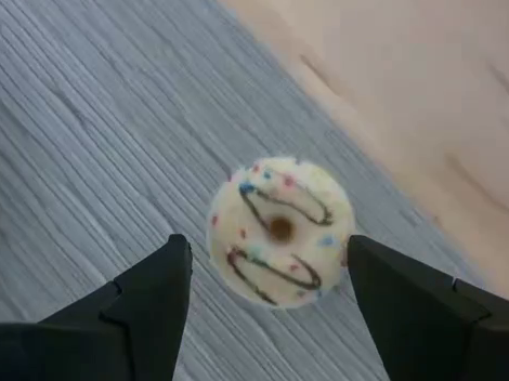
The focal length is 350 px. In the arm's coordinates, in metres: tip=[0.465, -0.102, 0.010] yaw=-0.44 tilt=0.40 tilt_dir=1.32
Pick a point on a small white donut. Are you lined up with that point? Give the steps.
Small white donut: pixel (281, 230)
Spot straight below the gripper: (270, 246)
Error right in the picture ≈ 0.003 m
Error up in the picture ≈ 0.006 m
Picture right, in the arm's axes = (cos(yaw), sin(yaw)) = (cos(-0.44), sin(-0.44)) = (0.905, -0.426)
Picture up, in the arm's axes = (-sin(yaw), cos(yaw)) = (0.426, 0.905)
Move = error right * picture right + error up * picture up = 0.003 * (0.905, -0.426) + 0.006 * (0.426, 0.905) = (0.005, 0.004) m
New position = tip + move = (0.465, -0.102) + (0.005, 0.004) = (0.470, -0.098) m
Distance to move = sqrt(0.005^2 + 0.004^2) = 0.006 m
Lined up (within 0.02 m)? 0.006 < 0.02, so yes
